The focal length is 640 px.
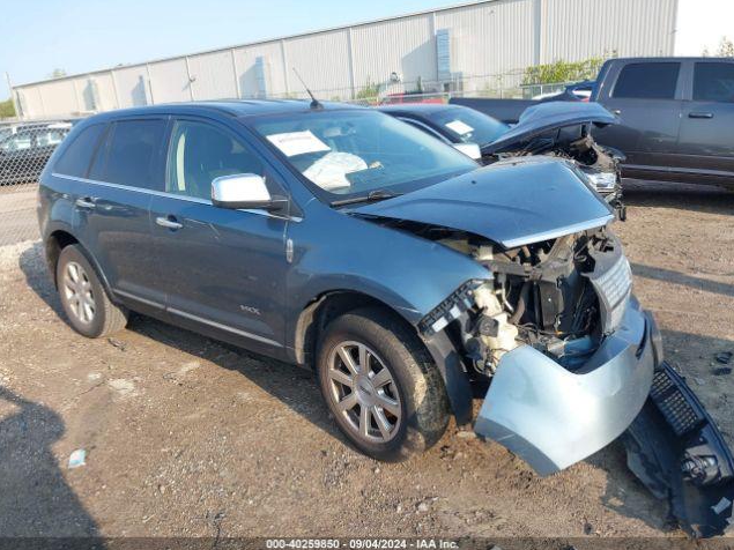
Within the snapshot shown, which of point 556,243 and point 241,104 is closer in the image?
point 556,243

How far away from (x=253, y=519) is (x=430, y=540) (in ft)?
2.78

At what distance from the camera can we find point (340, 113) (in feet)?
14.2

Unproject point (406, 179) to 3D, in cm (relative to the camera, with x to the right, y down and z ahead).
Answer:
(24, -57, 381)

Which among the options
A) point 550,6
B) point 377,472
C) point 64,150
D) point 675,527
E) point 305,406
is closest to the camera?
point 675,527

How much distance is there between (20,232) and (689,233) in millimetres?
9833

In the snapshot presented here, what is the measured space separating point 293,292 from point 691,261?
4732mm

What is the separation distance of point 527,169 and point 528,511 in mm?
1784

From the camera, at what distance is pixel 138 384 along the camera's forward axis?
4.51 meters

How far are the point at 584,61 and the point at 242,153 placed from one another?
28.3m

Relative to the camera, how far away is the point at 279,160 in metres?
3.59

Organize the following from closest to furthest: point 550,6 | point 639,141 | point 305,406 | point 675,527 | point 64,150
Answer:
point 675,527 < point 305,406 < point 64,150 < point 639,141 < point 550,6

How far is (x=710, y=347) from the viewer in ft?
14.5

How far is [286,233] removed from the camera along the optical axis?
3.45m

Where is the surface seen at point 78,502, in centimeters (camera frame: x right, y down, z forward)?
(-148, 116, 325)

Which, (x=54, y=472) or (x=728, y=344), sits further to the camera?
(x=728, y=344)

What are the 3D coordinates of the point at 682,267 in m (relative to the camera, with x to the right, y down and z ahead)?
(3.10, -0.07, 6.24)

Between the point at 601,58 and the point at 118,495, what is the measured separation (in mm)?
29977

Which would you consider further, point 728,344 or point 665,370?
point 728,344

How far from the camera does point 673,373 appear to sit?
11.4 ft

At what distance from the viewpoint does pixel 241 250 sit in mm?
3667

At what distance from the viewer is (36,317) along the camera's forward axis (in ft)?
19.9

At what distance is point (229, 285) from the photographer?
382 centimetres
